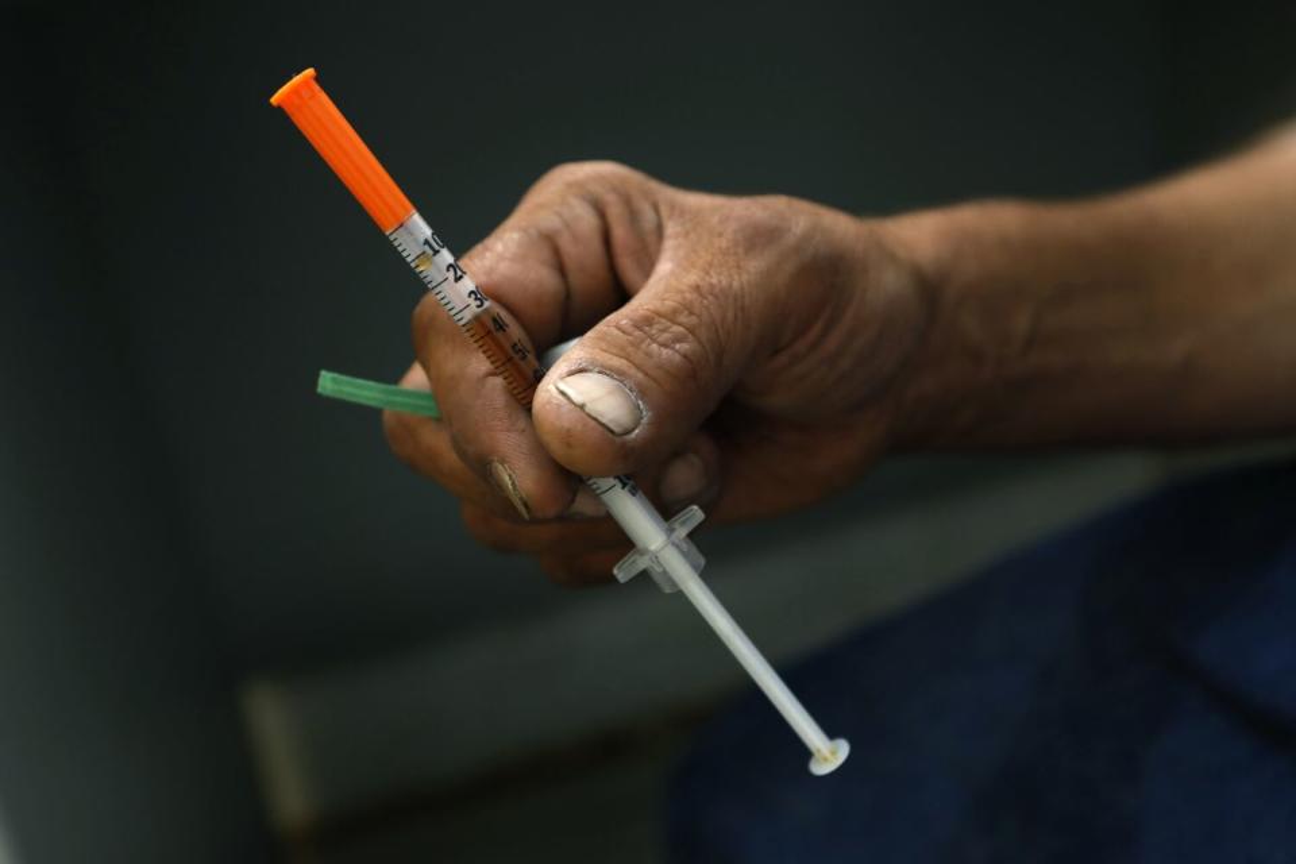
Q1. In this picture, how far from the camera is the orange needle cap? (Unit: centimeters)
A1. Approximately 29.7 cm.

Q2. If I'm looking through this camera, how far away is point (1206,288)? (Unit: centimeters)
A2. 45.9 cm or so.

Q3. i need the depth for the syringe
(Unit: centimeters)
A3. The depth is 34.1 cm.

